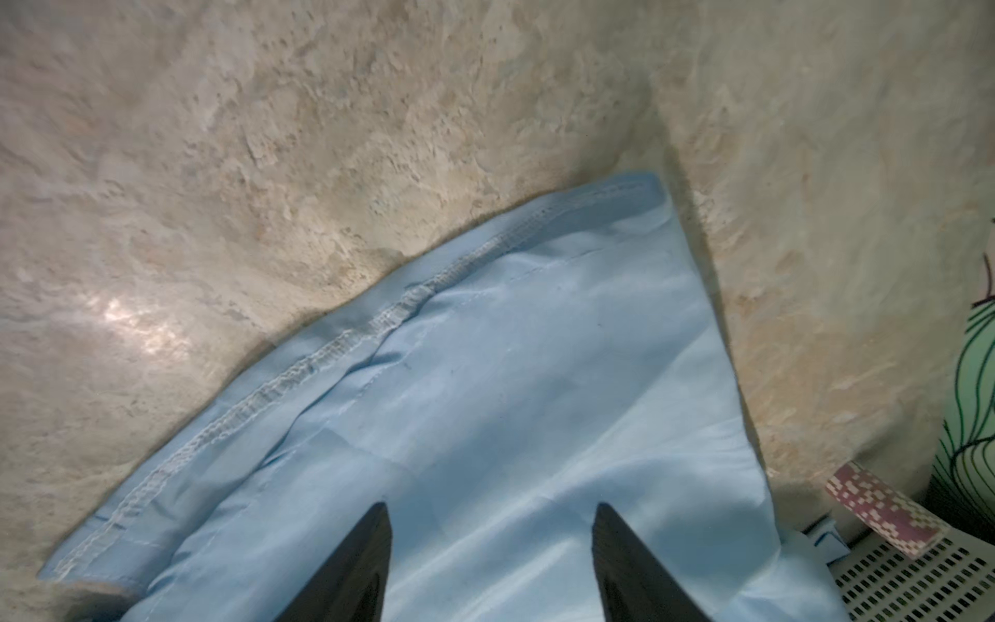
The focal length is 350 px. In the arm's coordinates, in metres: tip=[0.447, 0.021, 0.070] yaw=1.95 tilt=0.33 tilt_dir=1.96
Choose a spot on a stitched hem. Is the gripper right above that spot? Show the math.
Stitched hem: at (345, 345)
Where the gripper would land: (441, 388)
Offset right in the image: about -0.033 m
Offset up in the image: about 0.026 m
Image right, in the arm's axes = (cos(yaw), sin(yaw)) = (cos(1.95), sin(1.95)) = (-0.370, 0.929)
Image up, in the arm's axes = (-sin(yaw), cos(yaw)) = (-0.929, -0.370)
Move = offset right * image right + offset up * image up = -0.033 * (-0.370, 0.929) + 0.026 * (-0.929, -0.370) = (-0.012, -0.040) m
Target = tip + move = (0.447, 0.021) + (-0.012, -0.040) = (0.435, -0.019) m
Distance to move = sqrt((-0.012)^2 + (-0.040)^2) = 0.042 m
Lined up (within 0.02 m)? 0.042 >= 0.02, so no
